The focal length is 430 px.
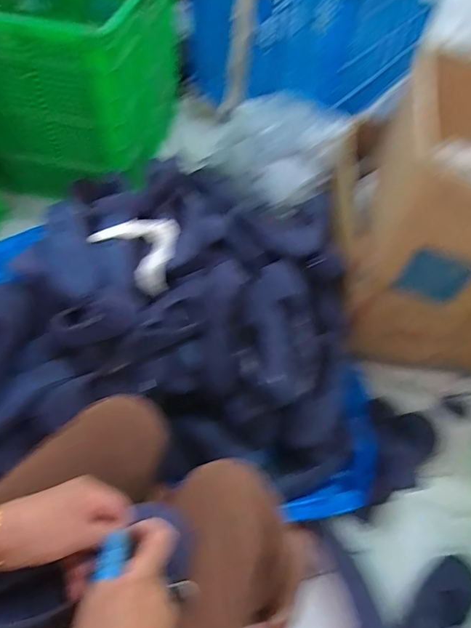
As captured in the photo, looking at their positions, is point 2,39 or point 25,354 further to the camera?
point 2,39

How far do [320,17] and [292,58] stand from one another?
15.5 centimetres

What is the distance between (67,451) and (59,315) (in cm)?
42.4

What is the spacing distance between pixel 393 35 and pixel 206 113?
779mm

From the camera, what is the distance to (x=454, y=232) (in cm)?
72.8

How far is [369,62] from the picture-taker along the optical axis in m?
1.636

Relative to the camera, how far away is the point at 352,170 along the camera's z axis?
1358 mm

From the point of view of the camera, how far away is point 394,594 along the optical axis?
0.837m

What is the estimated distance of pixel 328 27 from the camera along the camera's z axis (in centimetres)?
154.0

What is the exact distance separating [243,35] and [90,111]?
2.358 ft

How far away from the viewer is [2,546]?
1.129ft

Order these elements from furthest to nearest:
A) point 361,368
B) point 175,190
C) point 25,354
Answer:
point 361,368, point 175,190, point 25,354

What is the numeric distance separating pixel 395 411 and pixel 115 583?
0.850m

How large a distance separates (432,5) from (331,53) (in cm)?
61.6

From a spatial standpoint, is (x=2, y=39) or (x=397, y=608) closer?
(x=397, y=608)

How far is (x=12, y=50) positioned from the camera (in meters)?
1.041

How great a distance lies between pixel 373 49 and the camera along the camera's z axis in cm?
159.8

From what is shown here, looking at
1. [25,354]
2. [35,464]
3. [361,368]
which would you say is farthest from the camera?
[361,368]

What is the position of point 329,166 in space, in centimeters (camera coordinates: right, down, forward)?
(29.8, -46.9, 136.9)

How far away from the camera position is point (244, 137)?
145.7 cm

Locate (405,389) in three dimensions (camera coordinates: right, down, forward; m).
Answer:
(0.463, 0.205, 1.179)

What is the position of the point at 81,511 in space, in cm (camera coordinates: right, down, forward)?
(-14.1, 17.9, 38.5)

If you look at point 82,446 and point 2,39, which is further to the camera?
point 2,39
